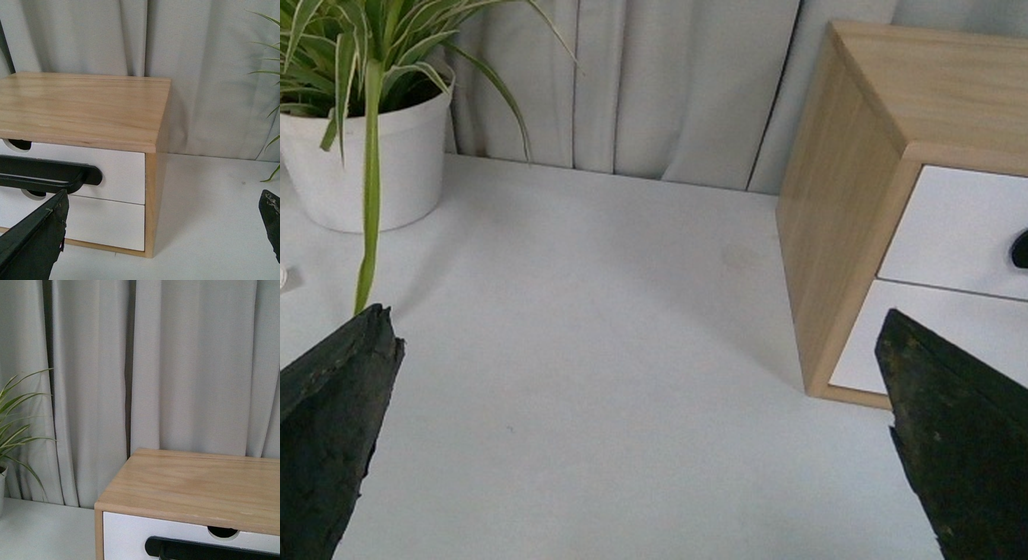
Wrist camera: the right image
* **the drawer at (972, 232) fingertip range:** 12 inches.
